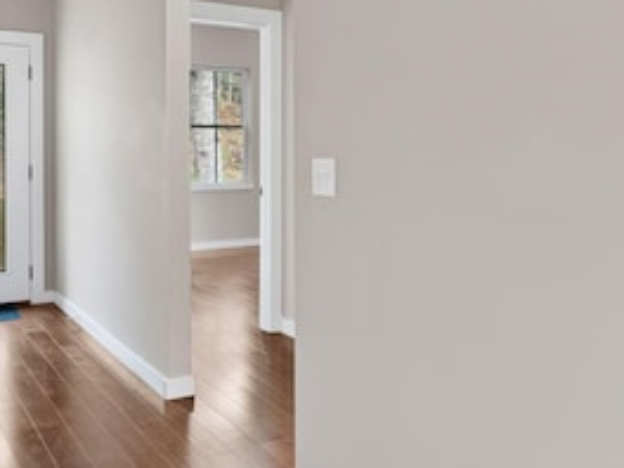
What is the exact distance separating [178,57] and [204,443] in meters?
1.73

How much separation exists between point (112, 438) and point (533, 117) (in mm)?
2366

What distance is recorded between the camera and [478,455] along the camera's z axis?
187 centimetres

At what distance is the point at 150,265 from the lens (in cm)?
389

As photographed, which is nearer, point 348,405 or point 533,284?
point 533,284

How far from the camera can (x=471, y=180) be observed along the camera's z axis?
5.89 ft

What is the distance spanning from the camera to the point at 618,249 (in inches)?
58.1

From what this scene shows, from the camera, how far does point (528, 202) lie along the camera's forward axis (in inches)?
65.0

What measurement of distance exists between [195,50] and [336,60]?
6229mm

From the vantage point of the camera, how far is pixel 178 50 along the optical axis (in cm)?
350

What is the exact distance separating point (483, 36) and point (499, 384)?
0.80m

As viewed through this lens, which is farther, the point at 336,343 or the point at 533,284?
the point at 336,343

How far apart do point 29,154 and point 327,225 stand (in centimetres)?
391

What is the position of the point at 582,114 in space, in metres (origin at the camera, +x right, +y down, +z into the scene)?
(0.55, -0.25, 1.51)

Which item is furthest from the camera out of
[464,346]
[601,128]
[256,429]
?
[256,429]

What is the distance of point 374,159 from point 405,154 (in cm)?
14

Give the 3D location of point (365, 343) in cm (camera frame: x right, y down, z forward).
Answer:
(15, 31, 225)

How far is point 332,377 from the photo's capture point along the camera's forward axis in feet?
7.96

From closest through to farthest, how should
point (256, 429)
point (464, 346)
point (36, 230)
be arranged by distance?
1. point (464, 346)
2. point (256, 429)
3. point (36, 230)

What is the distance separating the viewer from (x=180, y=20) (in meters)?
3.48

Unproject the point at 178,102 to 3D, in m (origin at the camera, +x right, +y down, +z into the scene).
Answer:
(-0.65, -0.64, 3.52)

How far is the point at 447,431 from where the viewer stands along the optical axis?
1959 mm

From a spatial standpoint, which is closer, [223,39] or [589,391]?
[589,391]
